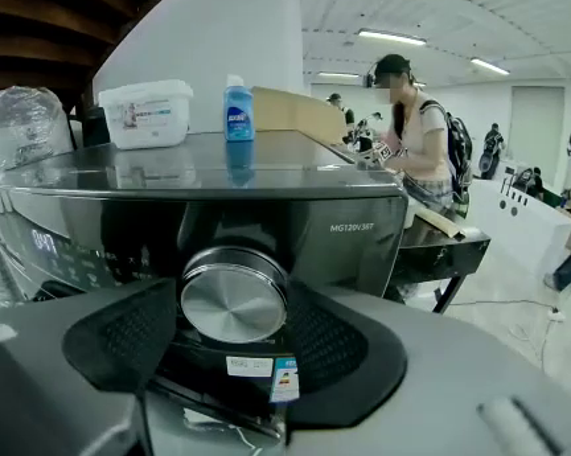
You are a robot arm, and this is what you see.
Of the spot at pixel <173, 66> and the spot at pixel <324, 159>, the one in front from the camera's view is the spot at pixel <324, 159>.
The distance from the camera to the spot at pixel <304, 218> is 11 cm.
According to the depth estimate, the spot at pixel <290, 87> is 135 cm from the camera.
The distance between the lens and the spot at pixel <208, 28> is 90 cm.
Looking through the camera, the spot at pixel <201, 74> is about 108 cm away.
